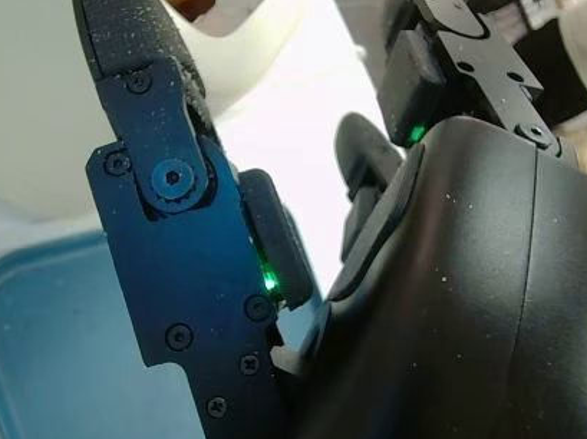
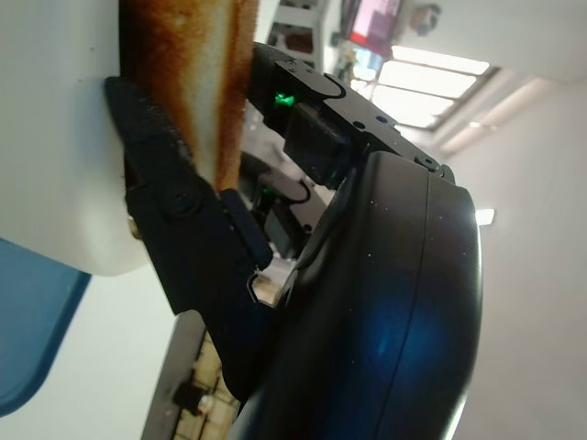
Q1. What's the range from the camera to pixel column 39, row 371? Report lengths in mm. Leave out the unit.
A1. 270

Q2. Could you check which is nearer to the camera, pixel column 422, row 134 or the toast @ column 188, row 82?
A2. toast @ column 188, row 82

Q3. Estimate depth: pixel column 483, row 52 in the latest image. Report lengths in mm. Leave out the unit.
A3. 2756

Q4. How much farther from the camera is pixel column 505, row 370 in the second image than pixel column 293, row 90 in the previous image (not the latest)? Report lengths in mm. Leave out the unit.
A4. 1747

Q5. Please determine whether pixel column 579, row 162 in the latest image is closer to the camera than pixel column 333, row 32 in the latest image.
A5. No.

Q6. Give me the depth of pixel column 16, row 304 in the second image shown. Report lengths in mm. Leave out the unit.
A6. 238

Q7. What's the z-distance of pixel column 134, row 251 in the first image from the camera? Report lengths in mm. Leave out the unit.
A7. 69

